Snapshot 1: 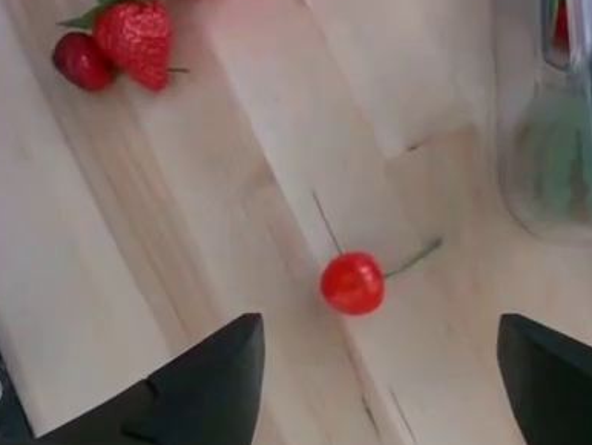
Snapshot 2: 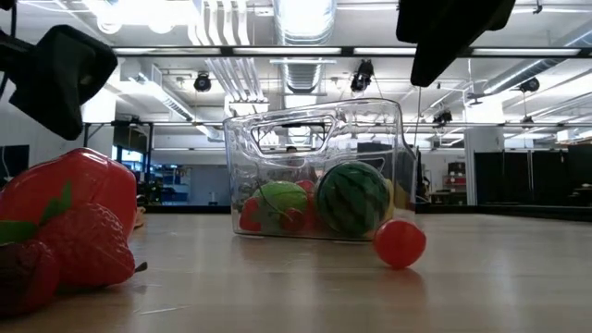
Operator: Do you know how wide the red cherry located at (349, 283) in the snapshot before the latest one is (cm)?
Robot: 2.5 cm.
